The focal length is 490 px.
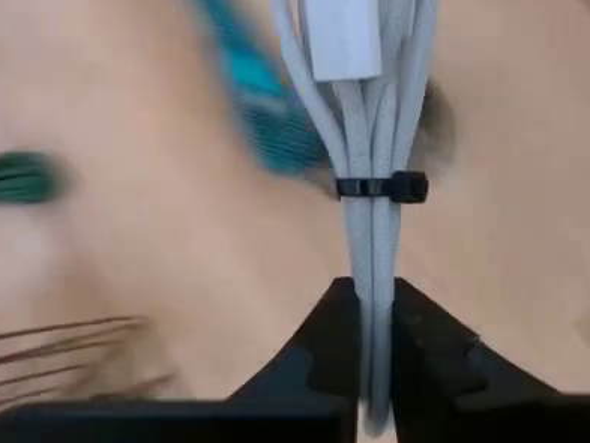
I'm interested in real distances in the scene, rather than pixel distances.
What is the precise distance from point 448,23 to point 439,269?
0.088 m

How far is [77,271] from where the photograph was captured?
0.898ft

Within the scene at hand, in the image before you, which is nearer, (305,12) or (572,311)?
(305,12)

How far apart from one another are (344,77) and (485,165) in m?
0.098

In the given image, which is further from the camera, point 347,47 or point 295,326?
point 295,326

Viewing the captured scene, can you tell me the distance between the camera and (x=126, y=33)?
24.0cm

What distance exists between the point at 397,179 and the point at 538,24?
0.103 m

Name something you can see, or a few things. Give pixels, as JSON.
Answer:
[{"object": "thin black tie", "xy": [370, 188]}]

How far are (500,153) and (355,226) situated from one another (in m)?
0.095

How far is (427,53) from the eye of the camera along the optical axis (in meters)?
0.090

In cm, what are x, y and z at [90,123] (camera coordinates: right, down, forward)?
(-10.6, -5.1, 25.8)

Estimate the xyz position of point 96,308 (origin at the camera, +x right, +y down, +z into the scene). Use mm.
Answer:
(-106, 47, 269)

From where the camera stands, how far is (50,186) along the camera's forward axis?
0.271 meters

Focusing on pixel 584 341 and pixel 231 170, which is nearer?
pixel 584 341

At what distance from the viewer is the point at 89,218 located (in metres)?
0.265

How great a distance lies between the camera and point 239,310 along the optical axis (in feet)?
0.728

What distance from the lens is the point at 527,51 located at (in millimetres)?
154

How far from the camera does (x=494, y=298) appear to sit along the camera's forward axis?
167 mm
